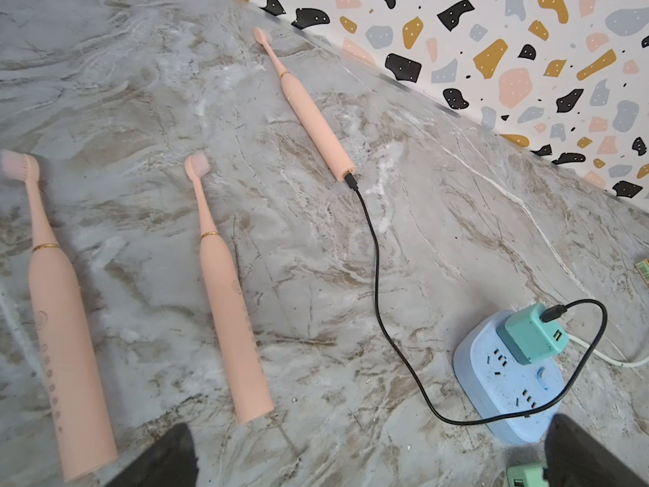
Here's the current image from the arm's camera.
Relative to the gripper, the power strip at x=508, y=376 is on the right.
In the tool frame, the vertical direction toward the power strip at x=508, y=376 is down.
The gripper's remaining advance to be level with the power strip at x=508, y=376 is 171 millimetres.
